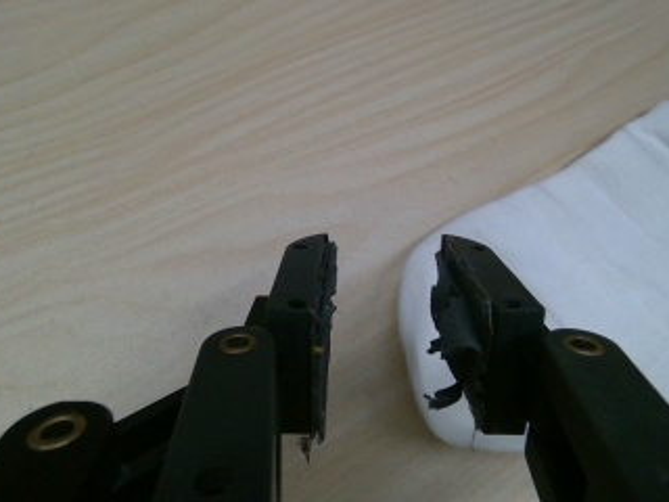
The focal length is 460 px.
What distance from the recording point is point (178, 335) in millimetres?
131

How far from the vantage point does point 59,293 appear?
0.13m

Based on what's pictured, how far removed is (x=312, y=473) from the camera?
4.61 inches

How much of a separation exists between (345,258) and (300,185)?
0.03 m

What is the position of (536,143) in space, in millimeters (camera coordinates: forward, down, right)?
(176, -42, 80)

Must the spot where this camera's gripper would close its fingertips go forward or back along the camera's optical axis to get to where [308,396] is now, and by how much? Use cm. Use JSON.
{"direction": "back", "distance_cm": 3.5}

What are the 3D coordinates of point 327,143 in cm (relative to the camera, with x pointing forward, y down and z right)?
(16.8, -4.0, -0.3)

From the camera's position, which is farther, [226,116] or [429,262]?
[226,116]

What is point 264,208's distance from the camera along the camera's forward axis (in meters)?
0.15

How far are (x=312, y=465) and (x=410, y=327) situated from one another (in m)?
0.05

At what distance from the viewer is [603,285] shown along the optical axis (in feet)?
0.49

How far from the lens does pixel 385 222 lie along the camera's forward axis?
154 mm

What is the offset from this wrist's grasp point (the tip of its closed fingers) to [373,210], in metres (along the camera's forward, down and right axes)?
(0.042, -0.022, 0.001)

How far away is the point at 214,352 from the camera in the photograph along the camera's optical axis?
0.229 ft

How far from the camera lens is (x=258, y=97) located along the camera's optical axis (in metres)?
0.18

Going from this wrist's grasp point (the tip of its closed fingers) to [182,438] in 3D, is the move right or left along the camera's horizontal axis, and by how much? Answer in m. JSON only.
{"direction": "left", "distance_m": 0.031}

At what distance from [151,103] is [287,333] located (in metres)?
0.13

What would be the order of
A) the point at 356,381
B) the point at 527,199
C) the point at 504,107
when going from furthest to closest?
the point at 504,107, the point at 527,199, the point at 356,381

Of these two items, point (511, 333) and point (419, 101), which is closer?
point (511, 333)

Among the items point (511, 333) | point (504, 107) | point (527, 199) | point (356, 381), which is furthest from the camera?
point (504, 107)

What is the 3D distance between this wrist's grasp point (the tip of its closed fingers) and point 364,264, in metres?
0.03

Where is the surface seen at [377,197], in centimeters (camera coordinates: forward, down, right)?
(15.8, -1.9, 1.5)

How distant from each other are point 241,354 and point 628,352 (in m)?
0.13

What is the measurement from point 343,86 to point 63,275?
0.12 m

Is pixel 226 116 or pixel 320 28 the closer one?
pixel 226 116

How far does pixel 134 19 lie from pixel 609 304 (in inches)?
8.37

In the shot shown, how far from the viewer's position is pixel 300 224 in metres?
0.15
